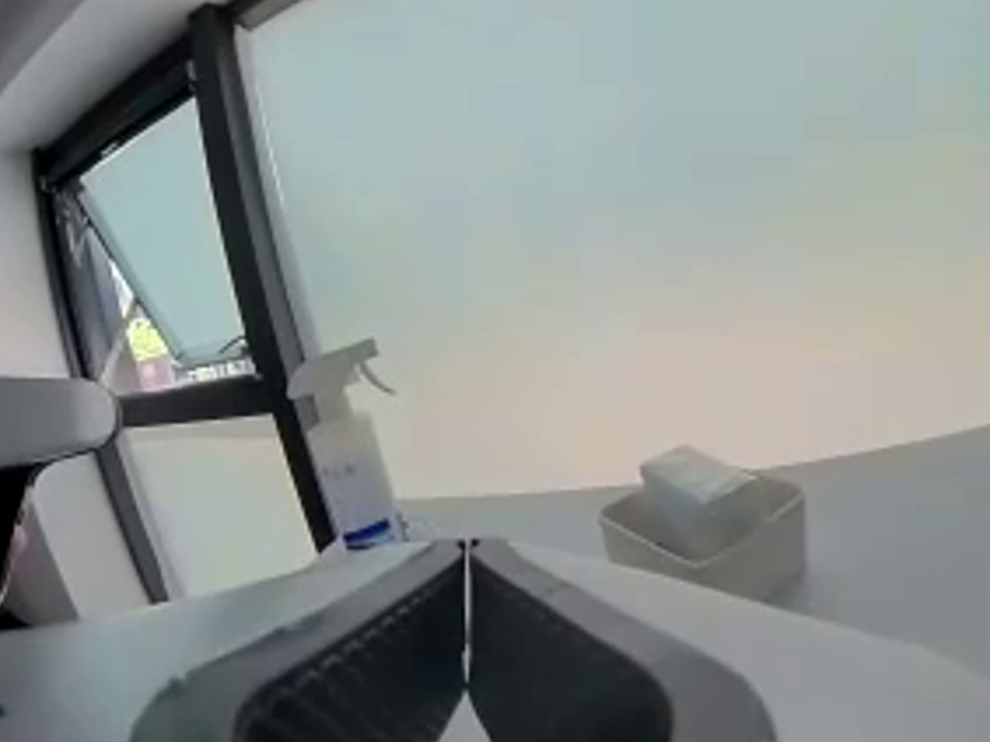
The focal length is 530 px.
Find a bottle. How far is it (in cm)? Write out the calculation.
Pixel: (355, 484)
Edges: (329, 356), (372, 544)
Span in pixels = sqrt((372 - 329)^2 + (544 - 356)^2) = 193 px
Real span ≈ 17.6 cm
Distance = focal length * real span / span in pixels = 530 * 17.6 / 193 = 48.3 cm
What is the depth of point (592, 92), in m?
0.86
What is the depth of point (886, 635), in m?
0.25
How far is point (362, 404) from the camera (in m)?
1.15
